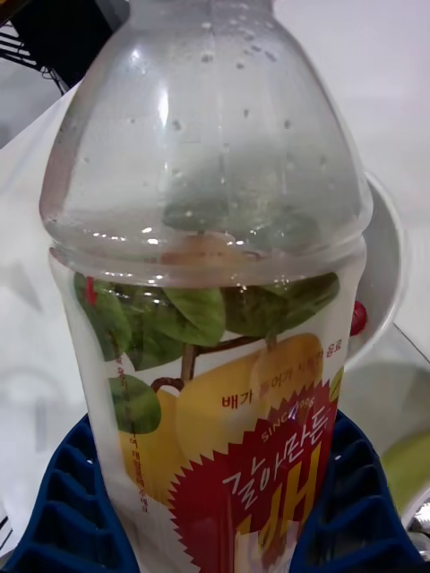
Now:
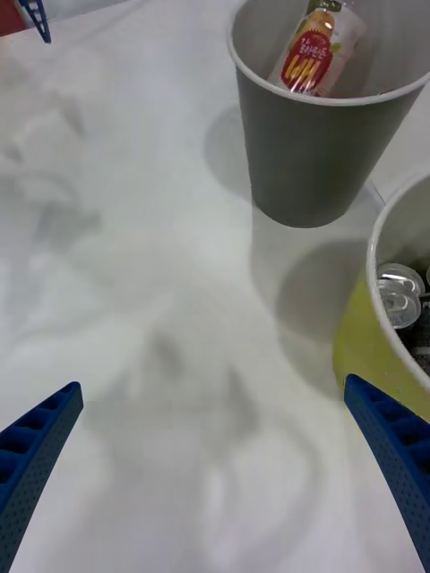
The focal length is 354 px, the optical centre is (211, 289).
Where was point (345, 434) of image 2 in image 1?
out of view
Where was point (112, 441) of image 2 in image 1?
out of view
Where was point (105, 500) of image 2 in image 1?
out of view
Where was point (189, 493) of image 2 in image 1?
out of view
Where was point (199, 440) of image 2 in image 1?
out of view
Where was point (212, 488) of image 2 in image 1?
out of view
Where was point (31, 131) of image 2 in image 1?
out of view
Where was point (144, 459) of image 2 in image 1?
out of view
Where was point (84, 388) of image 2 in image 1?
out of view
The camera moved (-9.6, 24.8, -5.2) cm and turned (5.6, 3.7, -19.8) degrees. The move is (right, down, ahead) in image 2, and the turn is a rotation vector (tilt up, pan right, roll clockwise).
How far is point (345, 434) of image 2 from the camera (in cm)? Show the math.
Match in image 1: out of view, so can't triangulate
Estimated depth ≈ 39.7 cm
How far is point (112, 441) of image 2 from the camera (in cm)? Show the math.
Match in image 1: out of view, so can't triangulate
Estimated depth ≈ 40.6 cm
